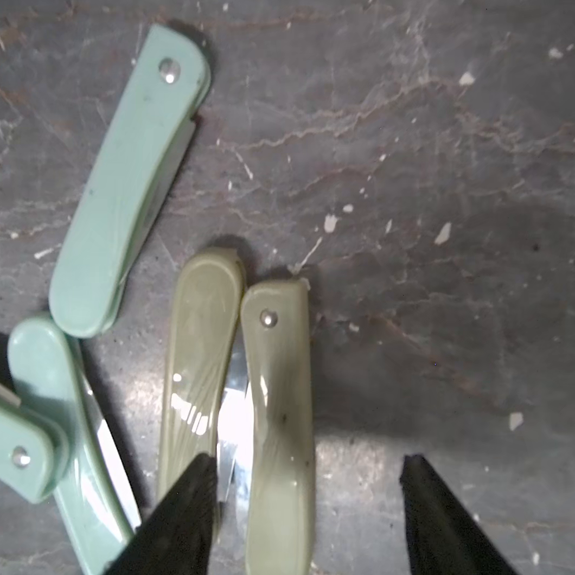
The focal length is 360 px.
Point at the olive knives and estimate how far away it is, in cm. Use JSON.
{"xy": [199, 342], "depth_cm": 11.7}
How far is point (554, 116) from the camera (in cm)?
11.1
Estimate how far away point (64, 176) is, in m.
0.126
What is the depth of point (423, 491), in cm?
7.7
